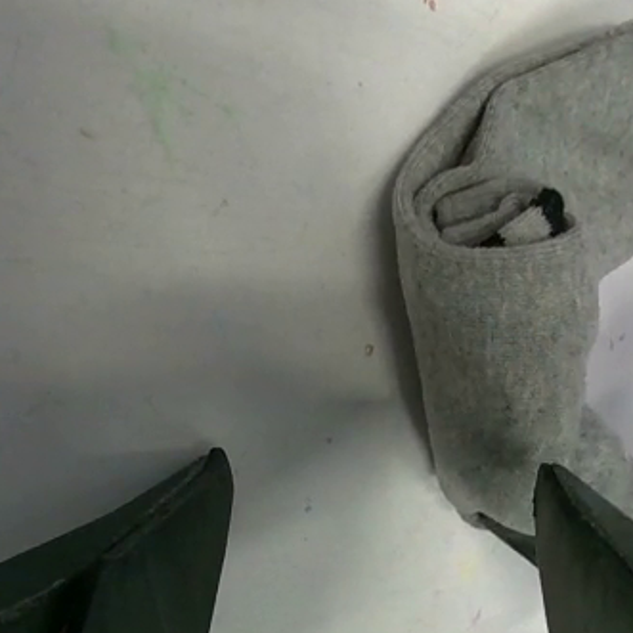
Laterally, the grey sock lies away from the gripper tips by 0.057 metres right.
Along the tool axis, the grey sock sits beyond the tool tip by 0.094 metres.
